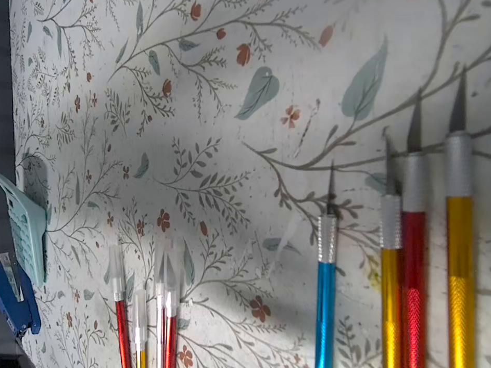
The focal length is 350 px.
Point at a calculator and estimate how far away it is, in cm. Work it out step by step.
Pixel: (26, 219)
Edges: (17, 187), (44, 282)
Size in the image = sqrt((44 - 17)**2 + (282 - 187)**2) = 99 px
Actual size ~ 13.6 cm
Distance from the camera = focal length * actual size / size in the image = 350 * 13.6 / 99 = 48.1 cm
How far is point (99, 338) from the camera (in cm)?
37.7
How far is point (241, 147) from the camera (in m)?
0.206
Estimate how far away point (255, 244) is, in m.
0.201
